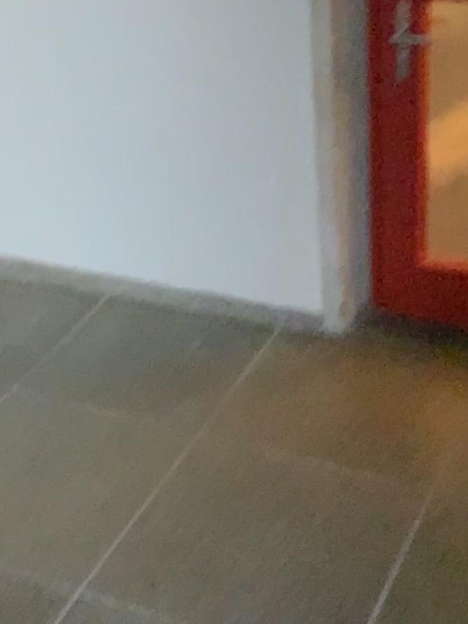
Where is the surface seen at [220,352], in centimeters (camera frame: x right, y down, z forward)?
(-5, 13, 371)

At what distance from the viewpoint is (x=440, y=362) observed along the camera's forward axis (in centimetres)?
359

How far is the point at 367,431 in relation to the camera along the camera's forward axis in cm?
331

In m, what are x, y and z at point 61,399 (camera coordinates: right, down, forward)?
(-0.55, 0.28, 3.57)

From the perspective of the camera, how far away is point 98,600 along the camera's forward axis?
9.30 feet

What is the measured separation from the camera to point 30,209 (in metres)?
4.13

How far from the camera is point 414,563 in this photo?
112 inches

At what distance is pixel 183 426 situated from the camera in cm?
340

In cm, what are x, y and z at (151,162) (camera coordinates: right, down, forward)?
(-28, -50, 378)

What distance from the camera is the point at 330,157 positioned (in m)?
3.42

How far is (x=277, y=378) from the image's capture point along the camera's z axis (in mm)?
3565

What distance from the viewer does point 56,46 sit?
12.2 ft
